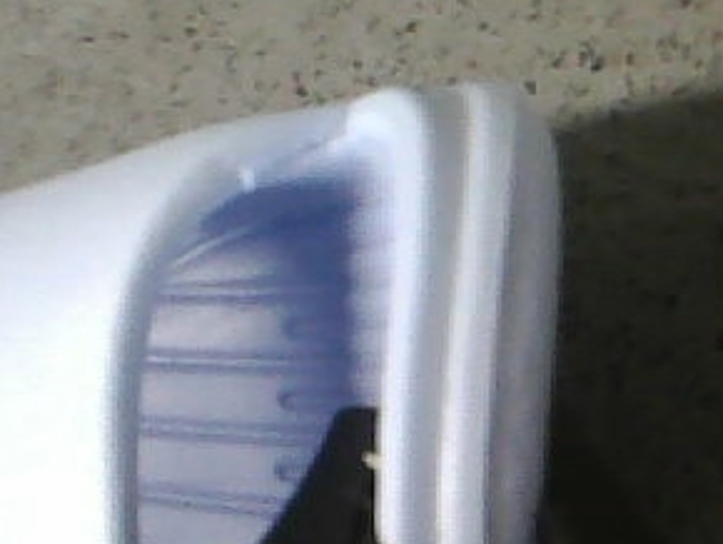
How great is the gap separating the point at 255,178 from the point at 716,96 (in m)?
0.070

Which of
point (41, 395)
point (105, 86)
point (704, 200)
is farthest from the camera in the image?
point (105, 86)

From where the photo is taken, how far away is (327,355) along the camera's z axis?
16.7 centimetres

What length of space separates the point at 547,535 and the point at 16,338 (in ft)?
0.226

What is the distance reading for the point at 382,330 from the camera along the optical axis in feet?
0.482

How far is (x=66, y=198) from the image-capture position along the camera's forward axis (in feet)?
0.497

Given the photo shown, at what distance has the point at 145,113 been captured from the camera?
271mm

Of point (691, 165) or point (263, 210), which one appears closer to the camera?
point (263, 210)

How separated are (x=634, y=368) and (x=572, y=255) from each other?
0.066 ft

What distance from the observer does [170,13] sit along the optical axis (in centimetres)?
27.2

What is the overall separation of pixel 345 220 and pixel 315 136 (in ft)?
0.041

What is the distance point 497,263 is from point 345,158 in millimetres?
37

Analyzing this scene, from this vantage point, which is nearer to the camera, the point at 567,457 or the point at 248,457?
the point at 567,457

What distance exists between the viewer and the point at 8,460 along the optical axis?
135 millimetres

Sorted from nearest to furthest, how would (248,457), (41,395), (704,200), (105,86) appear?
1. (41,395)
2. (704,200)
3. (248,457)
4. (105,86)

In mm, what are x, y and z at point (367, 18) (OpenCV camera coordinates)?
(1, -47, 223)

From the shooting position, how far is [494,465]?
0.090 metres

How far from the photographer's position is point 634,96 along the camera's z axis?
0.177 metres

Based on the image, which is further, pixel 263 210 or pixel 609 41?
pixel 609 41

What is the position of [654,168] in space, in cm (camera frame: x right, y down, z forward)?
(4.2, -1.5, 17.2)

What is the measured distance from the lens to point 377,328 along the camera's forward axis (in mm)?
148

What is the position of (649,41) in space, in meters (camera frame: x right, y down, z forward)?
(0.042, -0.034, 0.177)
